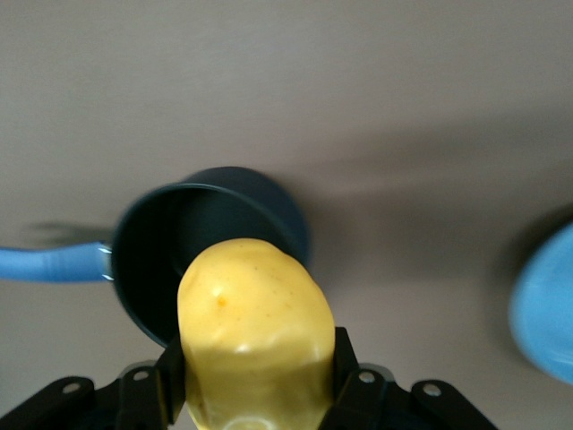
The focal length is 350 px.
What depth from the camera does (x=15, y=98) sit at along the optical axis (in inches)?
13.66

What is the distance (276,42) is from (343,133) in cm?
9.6

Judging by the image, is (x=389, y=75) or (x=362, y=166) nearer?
(x=389, y=75)

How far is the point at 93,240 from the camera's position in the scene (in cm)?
39.2

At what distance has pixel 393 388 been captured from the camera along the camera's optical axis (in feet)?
0.37

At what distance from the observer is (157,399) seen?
0.331ft

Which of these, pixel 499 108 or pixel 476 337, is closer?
pixel 499 108

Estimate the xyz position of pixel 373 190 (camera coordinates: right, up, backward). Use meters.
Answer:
(0.079, 0.024, -0.321)

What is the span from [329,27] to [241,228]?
0.20 m

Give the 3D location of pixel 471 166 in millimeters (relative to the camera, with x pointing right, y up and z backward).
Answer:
(159, 44, -300)

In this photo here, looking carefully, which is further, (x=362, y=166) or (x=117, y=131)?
(x=117, y=131)

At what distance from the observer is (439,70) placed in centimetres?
27.9

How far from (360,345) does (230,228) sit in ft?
0.63

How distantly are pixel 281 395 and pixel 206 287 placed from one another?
47 mm

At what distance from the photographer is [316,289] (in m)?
0.14

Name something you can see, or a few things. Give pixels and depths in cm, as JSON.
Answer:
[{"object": "pot", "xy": [169, 260], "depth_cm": 38.1}, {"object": "potato", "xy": [256, 331], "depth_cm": 11.9}]

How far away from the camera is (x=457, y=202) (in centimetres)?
31.2

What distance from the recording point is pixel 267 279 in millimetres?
129
